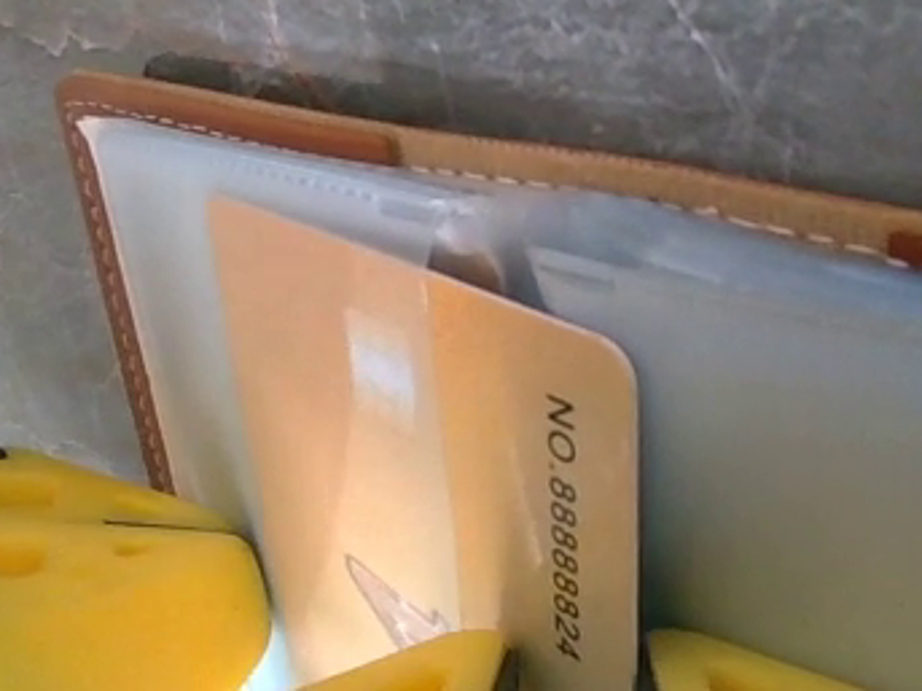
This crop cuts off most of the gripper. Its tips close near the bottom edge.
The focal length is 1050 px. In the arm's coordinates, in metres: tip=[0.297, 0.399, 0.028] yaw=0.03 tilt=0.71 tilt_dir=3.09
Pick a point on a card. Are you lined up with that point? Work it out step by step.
Card: at (404, 423)
Spot straight below the gripper: (579, 674)
Gap right in the picture ≈ -0.021 m
Gap up in the picture ≈ 0.018 m
Picture right, in the arm's axes = (cos(yaw), sin(yaw)) = (cos(0.03), sin(0.03)) = (1.000, 0.030)
Picture up, in the arm's axes = (-sin(yaw), cos(yaw)) = (-0.030, 1.000)
Move = gap right · picture right + gap up · picture up = -0.021 · (1.000, 0.030) + 0.018 · (-0.030, 1.000) = (-0.022, 0.017) m
New position = tip + move = (0.297, 0.399) + (-0.022, 0.017) = (0.275, 0.416) m
Distance to move = √((-0.022)² + 0.017²) = 0.028 m
Lined up (within 0.02 m)? 0.028 ≥ 0.02, so no
